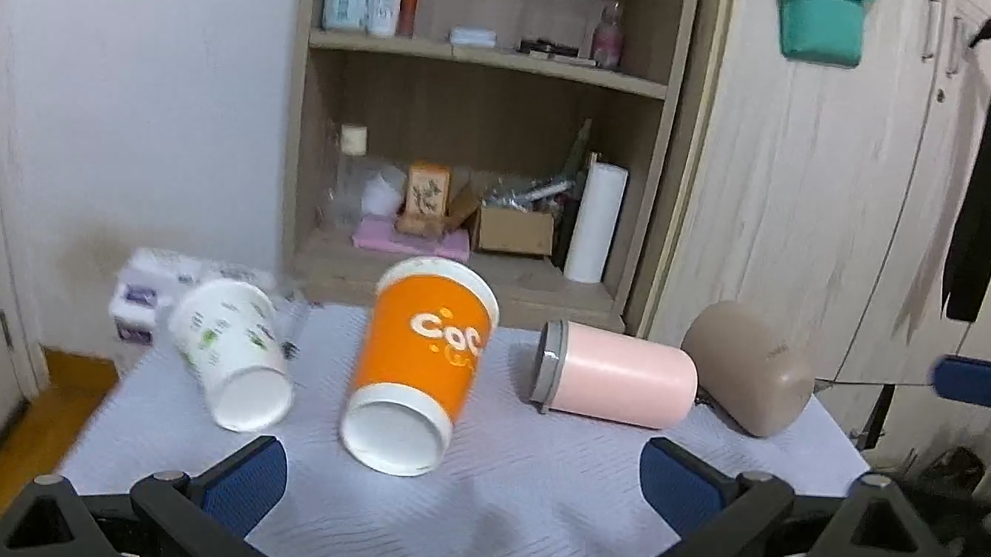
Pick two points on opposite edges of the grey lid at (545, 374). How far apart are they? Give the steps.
Real size ≈ 6.1 cm
Edge pixels: (539, 406), (557, 320)
Apparent size = √((557 − 539)² + (406 − 320)²) = 88 px
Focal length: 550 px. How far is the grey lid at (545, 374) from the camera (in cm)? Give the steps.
Depth = focal length × real size ÷ apparent size = 550 × 6.1 ÷ 88 = 38.1 cm
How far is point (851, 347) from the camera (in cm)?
74.5
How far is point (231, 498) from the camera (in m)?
0.108
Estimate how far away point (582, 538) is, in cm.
28.6
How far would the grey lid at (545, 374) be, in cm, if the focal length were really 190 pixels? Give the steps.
Depth = focal length × real size ÷ apparent size = 190 × 6.1 ÷ 88 = 13.2 cm
